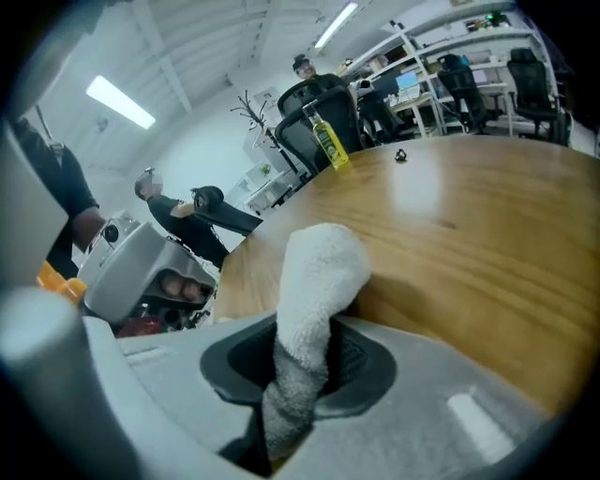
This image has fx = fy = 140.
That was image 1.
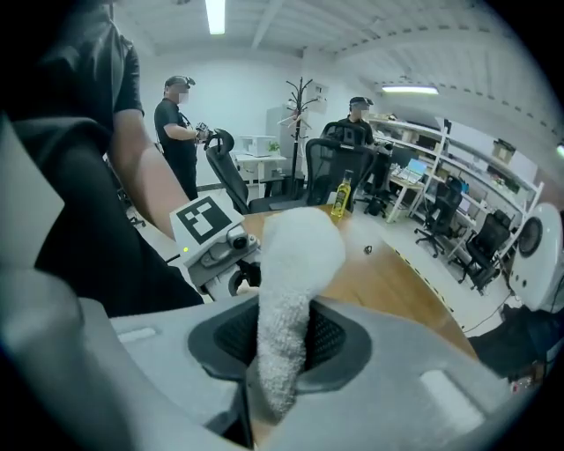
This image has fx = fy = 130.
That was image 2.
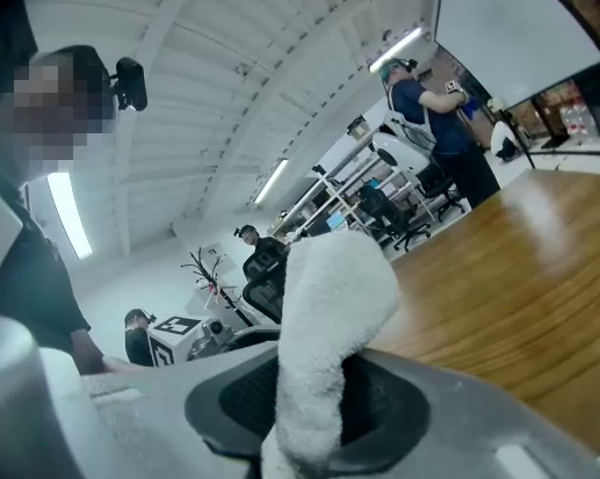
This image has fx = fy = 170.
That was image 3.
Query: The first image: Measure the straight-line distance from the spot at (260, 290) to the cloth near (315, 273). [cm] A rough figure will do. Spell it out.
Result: sixteen centimetres
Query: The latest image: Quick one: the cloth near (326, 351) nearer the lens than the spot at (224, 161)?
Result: yes
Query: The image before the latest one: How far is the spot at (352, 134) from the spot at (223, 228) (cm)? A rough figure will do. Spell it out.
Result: ninety-six centimetres
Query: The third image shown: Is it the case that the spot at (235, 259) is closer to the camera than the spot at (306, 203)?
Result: yes
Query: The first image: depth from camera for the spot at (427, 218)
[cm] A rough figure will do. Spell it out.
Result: twelve centimetres
